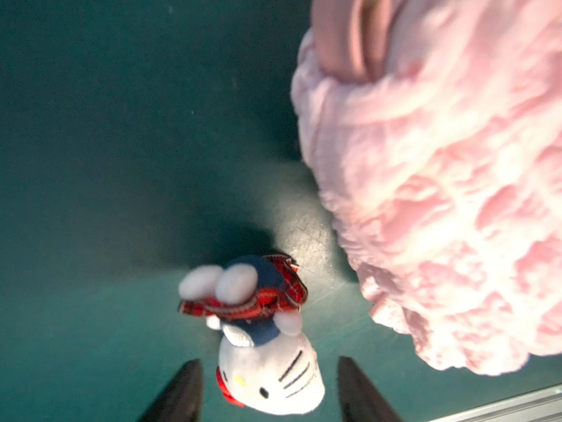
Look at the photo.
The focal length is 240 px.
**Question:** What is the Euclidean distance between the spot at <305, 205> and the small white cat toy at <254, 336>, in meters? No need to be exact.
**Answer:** 0.07

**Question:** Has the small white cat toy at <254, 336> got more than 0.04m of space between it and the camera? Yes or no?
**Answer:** yes

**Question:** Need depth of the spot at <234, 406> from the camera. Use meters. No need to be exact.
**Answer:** 0.17

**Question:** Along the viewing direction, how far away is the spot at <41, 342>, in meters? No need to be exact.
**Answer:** 0.13

